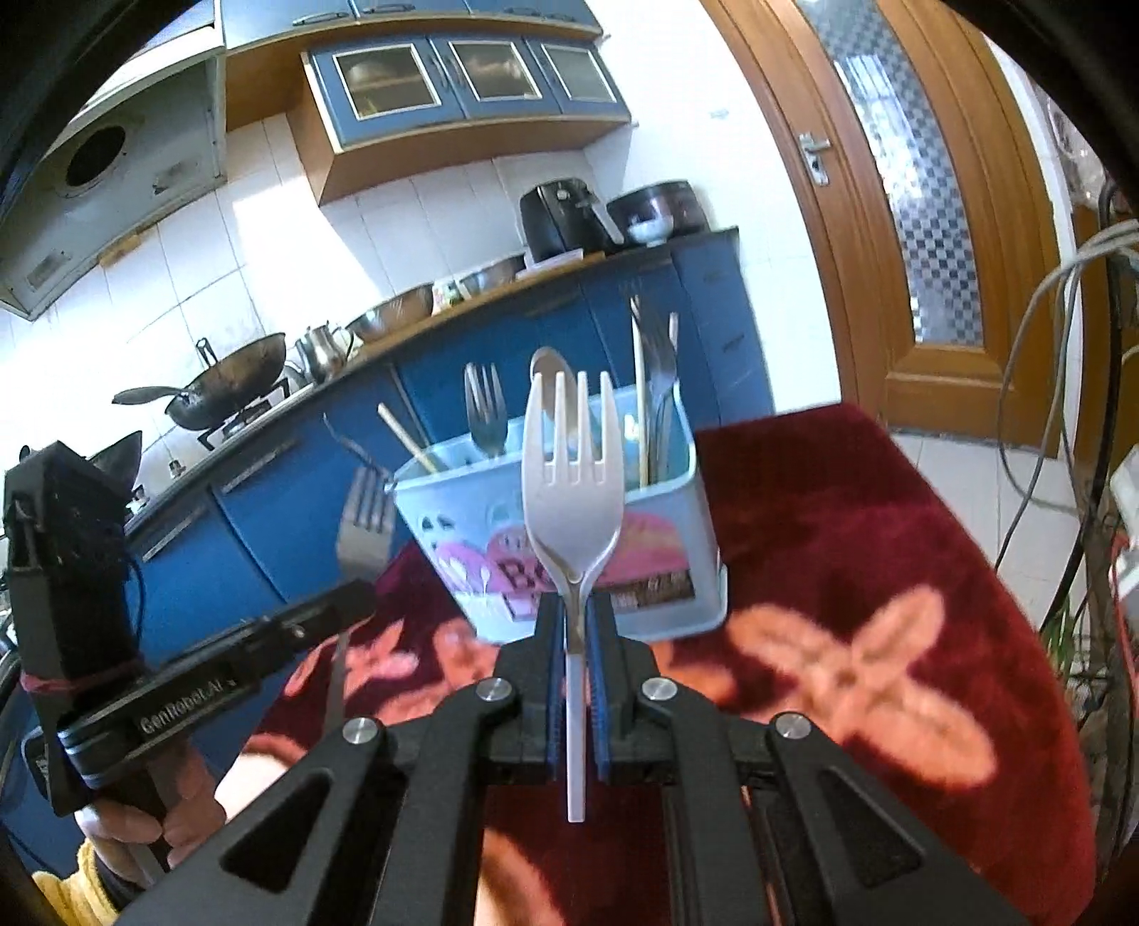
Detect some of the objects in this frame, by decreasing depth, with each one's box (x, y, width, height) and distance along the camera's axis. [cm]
1. black rice cooker: [607, 180, 102, 61], 115.2 cm
2. metal bowl: [458, 254, 67, 45], 108.2 cm
3. black air fryer: [520, 178, 96, 85], 107.0 cm
4. metal kettle: [295, 323, 60, 61], 93.8 cm
5. metal bowl: [346, 283, 87, 60], 81.9 cm
6. gas stove: [197, 378, 93, 72], 71.7 cm
7. black wok: [112, 333, 174, 99], 62.3 cm
8. light blue plastic container: [395, 387, 333, 256], 24.1 cm

